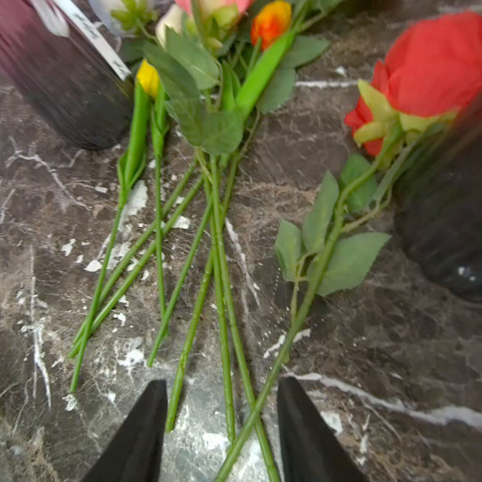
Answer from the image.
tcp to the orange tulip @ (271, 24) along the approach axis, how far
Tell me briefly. About 9.8 inches, forward only.
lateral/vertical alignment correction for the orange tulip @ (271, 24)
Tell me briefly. 1.9 inches to the right and 5.7 inches up, roughly.
